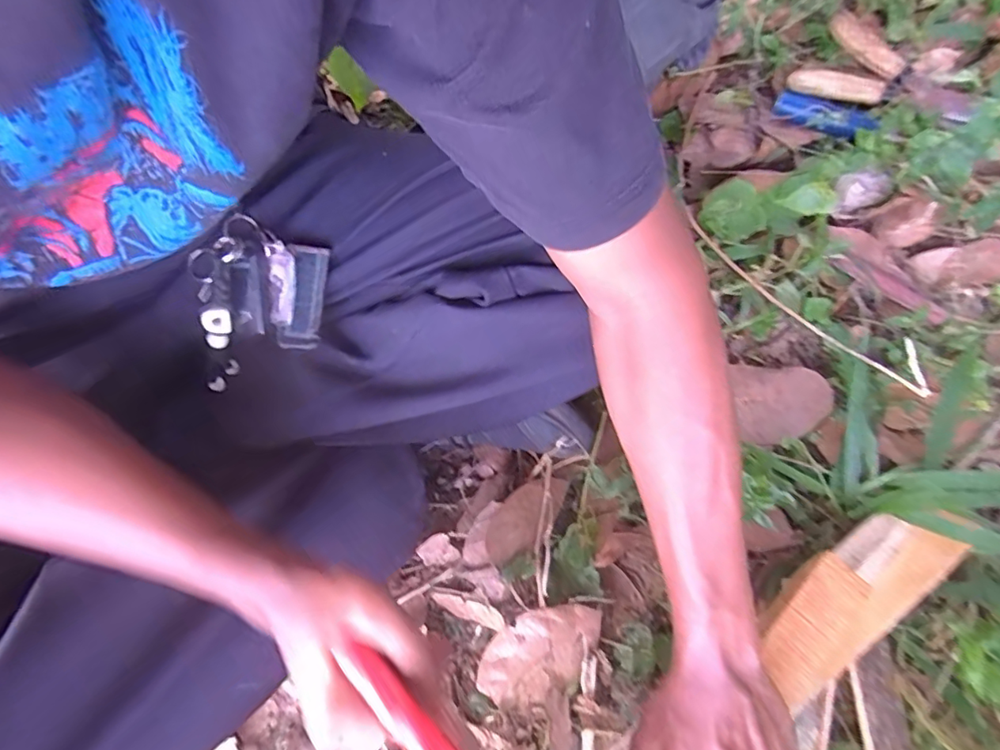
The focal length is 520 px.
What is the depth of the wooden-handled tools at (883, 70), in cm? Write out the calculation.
Opposite edges: (830, 19), (967, 120)
True size ≈ 17.7 cm
Size in pixels = sqrt((967 - 830)^2 + (120 - 19)^2) = 170 px
Depth = focal length * true size / size in pixels = 520 * 17.7 / 170 = 54.1 cm
